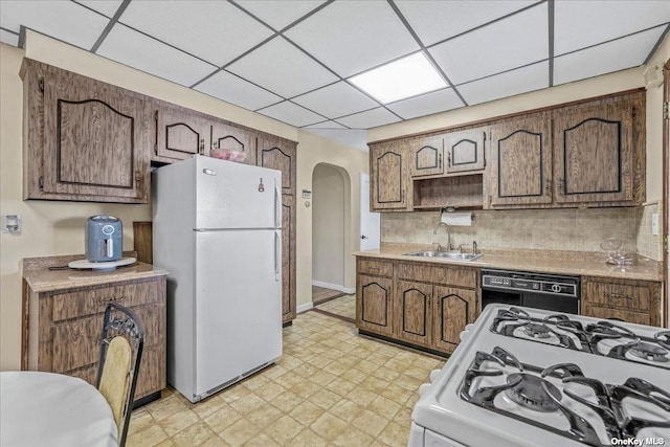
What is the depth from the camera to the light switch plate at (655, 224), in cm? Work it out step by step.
Opposite edges: (655, 212), (655, 235)
Actual size across the view: about 15.9 cm
Apparent size = 235 - 212 = 23 px
Focal length: about 300 px
Depth = focal length * actual size / apparent size = 300 * 15.9 / 23 = 207.4 cm
